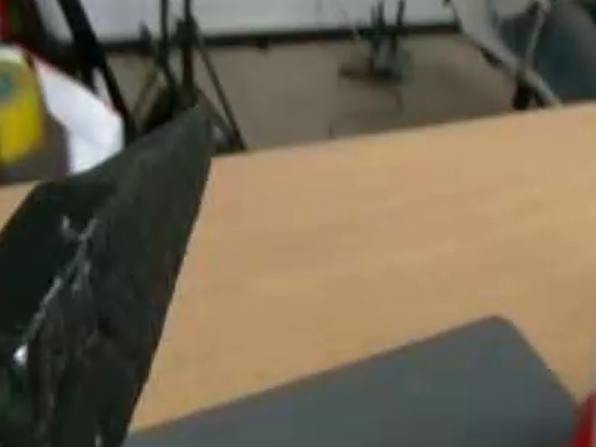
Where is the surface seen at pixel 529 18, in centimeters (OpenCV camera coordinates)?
(62.0, -41.4, 182.7)

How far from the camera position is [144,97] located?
8.139 feet

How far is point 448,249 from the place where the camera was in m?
0.60

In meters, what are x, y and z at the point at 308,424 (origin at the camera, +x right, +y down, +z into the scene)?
(0.009, 0.092, 0.454)

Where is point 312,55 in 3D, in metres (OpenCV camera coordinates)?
(0.075, -0.554, 3.130)

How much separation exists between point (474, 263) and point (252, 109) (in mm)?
2178

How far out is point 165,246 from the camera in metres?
0.12

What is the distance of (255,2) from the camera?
3.02 meters

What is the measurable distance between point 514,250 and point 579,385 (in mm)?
136

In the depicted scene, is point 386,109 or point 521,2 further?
point 386,109

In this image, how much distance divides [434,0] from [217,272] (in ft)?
9.68

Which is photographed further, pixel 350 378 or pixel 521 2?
pixel 521 2

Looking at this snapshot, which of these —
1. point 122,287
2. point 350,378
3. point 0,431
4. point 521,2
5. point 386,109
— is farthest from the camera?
point 386,109

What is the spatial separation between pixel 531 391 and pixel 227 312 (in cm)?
21.7

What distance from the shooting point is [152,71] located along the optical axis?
2.58m

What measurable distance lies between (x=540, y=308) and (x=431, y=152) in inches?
8.39

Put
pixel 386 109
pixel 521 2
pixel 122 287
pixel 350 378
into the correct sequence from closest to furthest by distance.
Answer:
pixel 122 287 → pixel 350 378 → pixel 521 2 → pixel 386 109

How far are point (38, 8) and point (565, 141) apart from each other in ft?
7.73

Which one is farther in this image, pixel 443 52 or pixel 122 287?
pixel 443 52

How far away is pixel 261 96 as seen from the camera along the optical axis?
280.2 centimetres

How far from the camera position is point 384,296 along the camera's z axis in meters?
0.55

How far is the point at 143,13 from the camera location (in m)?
2.92

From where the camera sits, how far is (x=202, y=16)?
297.7cm
